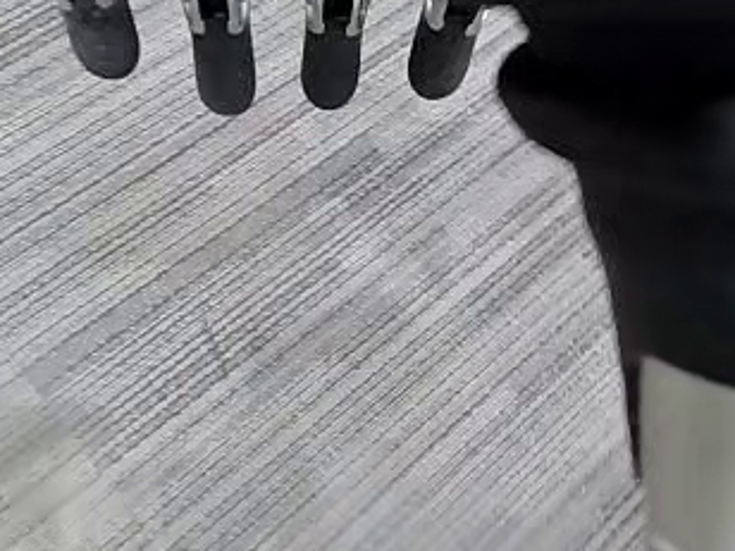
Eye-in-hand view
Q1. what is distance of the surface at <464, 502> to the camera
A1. Depth: 58.8cm.

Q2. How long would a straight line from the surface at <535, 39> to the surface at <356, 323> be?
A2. 52.0cm

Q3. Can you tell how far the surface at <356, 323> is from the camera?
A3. 58.8cm or so.

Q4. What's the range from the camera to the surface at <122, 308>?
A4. Close to 54.6cm.

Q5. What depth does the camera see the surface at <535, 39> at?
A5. Looks like 7.2cm.

